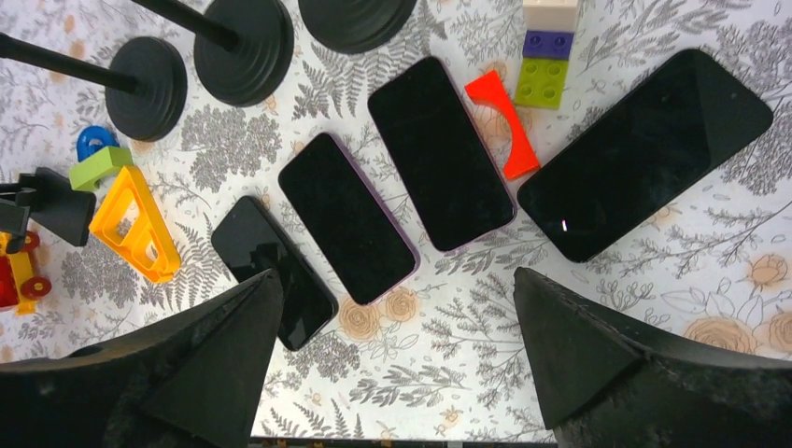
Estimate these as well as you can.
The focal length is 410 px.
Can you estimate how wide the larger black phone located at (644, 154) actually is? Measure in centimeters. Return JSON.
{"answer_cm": 7.1}
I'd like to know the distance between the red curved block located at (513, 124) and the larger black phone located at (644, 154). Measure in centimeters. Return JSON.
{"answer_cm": 8.8}
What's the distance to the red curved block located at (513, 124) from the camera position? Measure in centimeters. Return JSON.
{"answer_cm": 27.9}
